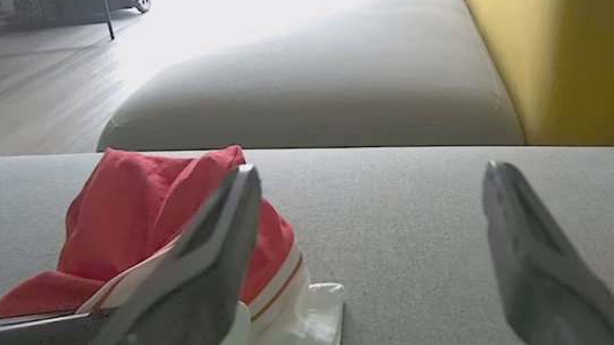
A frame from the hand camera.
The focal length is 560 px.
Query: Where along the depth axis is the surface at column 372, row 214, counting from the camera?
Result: Around 40.3 centimetres.
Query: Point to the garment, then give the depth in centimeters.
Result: column 137, row 212, 32.8 centimetres
